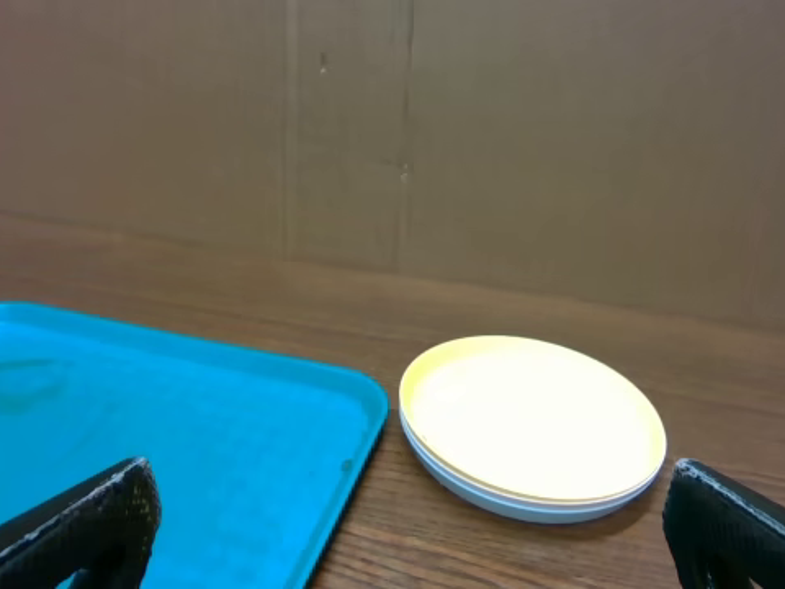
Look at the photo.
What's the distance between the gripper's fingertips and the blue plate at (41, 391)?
Around 41.9 cm to the blue plate at (41, 391).
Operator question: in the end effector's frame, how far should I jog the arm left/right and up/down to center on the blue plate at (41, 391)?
Go 28.3 cm to the left and 16.5 cm down.
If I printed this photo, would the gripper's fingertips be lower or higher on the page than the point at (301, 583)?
In the photo, the gripper's fingertips appear higher than the point at (301, 583).
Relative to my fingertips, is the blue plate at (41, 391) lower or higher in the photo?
In the photo, the blue plate at (41, 391) appears higher than the fingertips.
